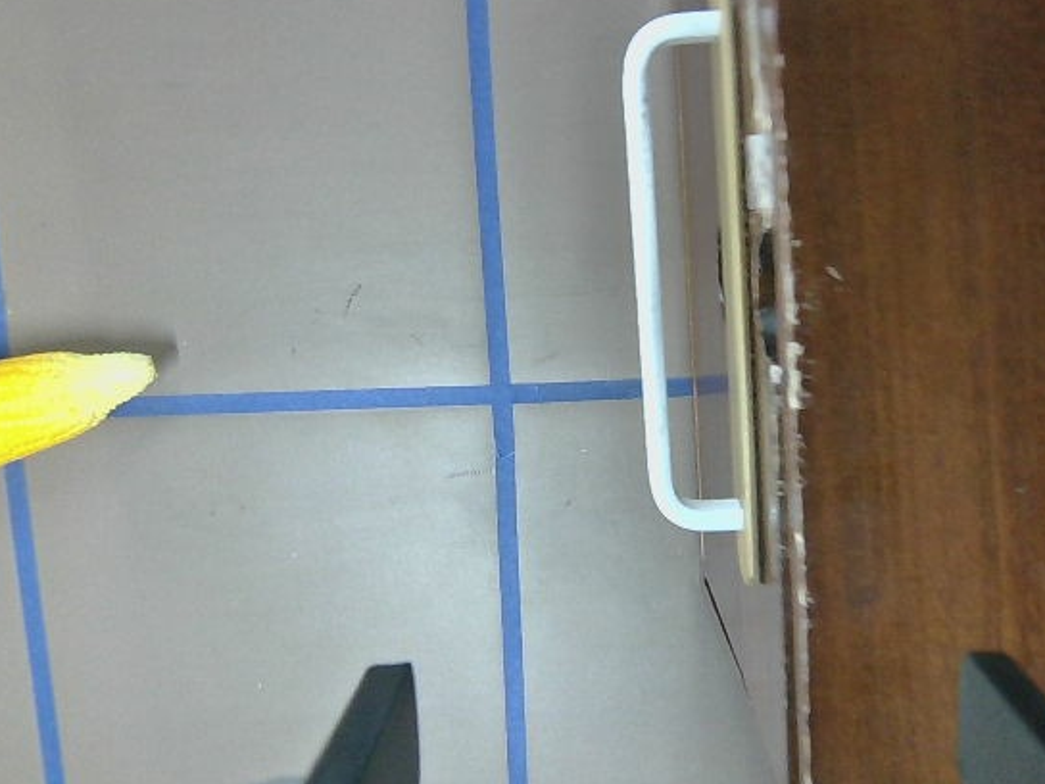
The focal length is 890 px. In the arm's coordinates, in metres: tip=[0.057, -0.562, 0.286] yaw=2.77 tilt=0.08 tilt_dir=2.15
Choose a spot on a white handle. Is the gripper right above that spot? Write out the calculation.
White handle: pixel (698, 27)
Going straight down, the gripper lands at: (599, 386)
Offset right in the image ~ 0.022 m
Offset up in the image ~ 0.139 m
Image right, in the arm's axes = (cos(yaw), sin(yaw)) = (cos(2.77), sin(2.77)) = (-0.932, 0.363)
Image up, in the arm's axes = (-sin(yaw), cos(yaw)) = (-0.363, -0.932)
Move = offset right * image right + offset up * image up = 0.022 * (-0.932, 0.363) + 0.139 * (-0.363, -0.932) = (-0.071, -0.122) m
Goal = tip + move = (0.057, -0.562) + (-0.071, -0.122) = (-0.014, -0.684) m
Length of the move = sqrt((-0.071)**2 + (-0.122)**2) = 0.141 m
Lined up (within 0.02 m)? 0.141 >= 0.02, so no
